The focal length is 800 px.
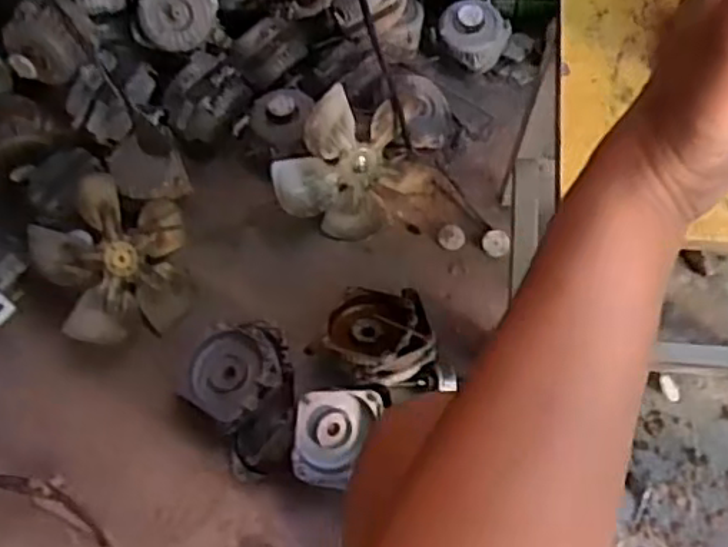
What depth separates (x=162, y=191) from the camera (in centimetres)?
89.1

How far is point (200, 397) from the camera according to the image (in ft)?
2.640

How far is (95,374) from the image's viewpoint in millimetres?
875

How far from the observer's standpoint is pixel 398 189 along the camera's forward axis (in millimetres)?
917

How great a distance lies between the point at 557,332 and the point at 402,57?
29.61 inches

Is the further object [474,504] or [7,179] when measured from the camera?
[7,179]

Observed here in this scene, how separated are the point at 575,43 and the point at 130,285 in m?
0.551

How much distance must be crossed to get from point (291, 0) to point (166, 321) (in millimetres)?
377

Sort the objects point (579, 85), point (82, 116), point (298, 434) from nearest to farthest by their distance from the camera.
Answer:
point (579, 85) < point (298, 434) < point (82, 116)

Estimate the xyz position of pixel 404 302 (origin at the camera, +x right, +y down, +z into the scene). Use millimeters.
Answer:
(42, 30, 826)

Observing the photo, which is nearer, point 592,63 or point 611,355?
point 611,355

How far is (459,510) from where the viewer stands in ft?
0.901

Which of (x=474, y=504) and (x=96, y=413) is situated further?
(x=96, y=413)

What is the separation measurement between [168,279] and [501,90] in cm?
47.2

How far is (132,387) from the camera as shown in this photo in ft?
2.858

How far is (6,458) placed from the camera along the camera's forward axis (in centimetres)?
86.1

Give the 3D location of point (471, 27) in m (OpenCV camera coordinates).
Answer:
(0.130, -0.299, 0.948)

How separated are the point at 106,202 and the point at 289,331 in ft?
0.787

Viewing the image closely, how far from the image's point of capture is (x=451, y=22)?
37.28 inches

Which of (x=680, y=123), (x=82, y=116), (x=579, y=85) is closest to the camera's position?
(x=680, y=123)

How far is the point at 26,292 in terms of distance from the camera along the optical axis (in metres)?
0.879

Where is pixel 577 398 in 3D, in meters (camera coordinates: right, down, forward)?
(0.075, 0.044, 0.279)

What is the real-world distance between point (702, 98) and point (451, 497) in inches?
6.26
